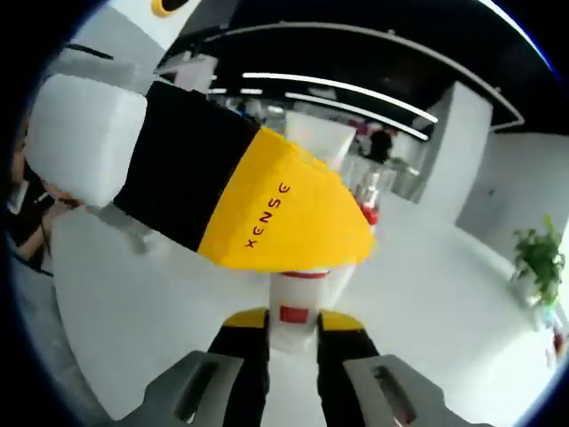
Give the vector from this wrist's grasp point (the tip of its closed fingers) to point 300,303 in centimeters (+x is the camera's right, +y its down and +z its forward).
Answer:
(-0.9, -1.4, -3.7)

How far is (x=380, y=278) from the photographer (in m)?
0.27

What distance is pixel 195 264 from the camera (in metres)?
0.21

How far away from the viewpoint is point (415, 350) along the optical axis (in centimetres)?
15.8

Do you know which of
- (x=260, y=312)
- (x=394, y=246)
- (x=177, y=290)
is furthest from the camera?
(x=394, y=246)

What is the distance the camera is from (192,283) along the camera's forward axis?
0.601ft

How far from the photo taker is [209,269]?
210mm

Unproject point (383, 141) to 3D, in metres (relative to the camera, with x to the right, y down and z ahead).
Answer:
(1.728, -1.591, 3.203)

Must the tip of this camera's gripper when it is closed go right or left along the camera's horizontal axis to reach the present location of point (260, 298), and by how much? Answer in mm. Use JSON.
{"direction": "left", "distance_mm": 51}

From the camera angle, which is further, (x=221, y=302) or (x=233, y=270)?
(x=233, y=270)

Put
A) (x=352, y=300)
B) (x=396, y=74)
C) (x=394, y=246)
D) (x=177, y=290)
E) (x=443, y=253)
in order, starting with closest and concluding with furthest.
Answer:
(x=177, y=290), (x=352, y=300), (x=394, y=246), (x=443, y=253), (x=396, y=74)

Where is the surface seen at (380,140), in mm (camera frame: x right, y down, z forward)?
(1674, -1625, 3206)

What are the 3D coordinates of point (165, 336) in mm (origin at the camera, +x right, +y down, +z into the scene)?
(-119, 104, 117)

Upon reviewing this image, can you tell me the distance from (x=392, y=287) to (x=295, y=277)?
0.809 ft

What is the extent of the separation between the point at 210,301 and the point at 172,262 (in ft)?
0.26

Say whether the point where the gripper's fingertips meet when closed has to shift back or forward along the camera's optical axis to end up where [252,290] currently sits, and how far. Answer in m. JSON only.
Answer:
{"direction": "forward", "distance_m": 0.074}

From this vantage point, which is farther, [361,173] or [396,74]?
[396,74]

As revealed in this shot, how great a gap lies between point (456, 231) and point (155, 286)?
1.15 m

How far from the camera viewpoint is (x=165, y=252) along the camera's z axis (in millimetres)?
207

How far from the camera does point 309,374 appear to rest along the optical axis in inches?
5.01

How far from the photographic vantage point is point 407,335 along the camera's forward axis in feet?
0.58

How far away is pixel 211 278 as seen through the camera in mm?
198

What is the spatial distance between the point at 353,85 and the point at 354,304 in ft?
12.74

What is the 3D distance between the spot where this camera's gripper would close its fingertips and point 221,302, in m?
0.11

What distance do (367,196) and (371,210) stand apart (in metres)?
0.01

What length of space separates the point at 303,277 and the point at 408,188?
221.1cm
